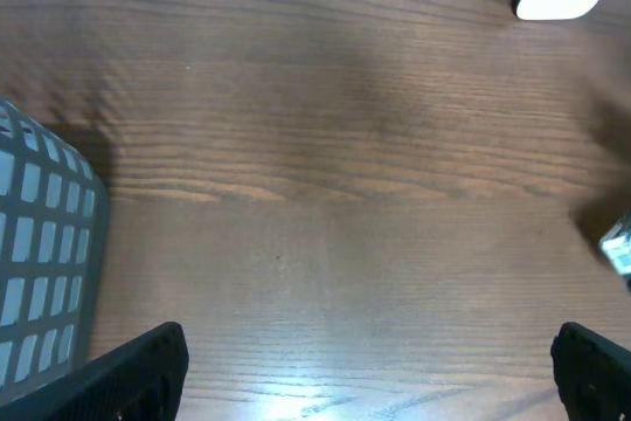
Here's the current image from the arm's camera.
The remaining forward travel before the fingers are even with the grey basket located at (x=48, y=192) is 15.7cm.
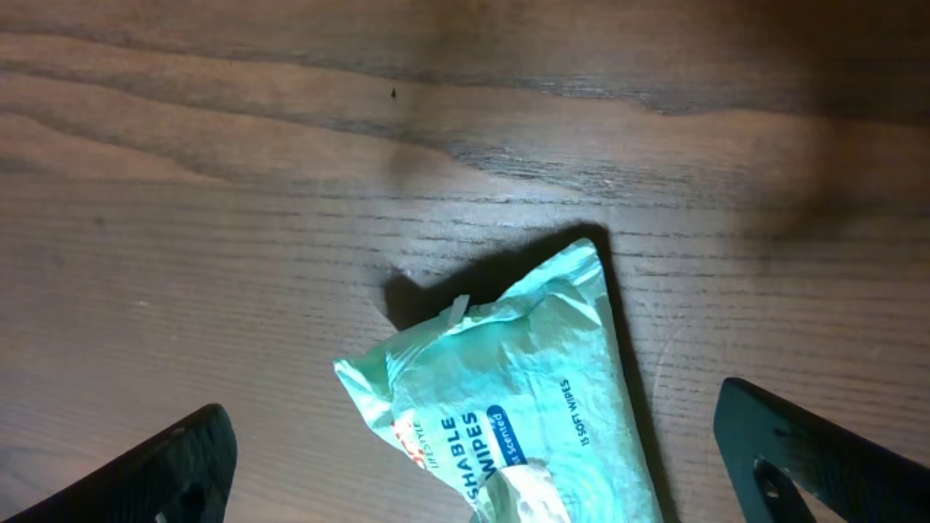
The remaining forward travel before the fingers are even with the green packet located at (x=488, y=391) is 2.0cm.
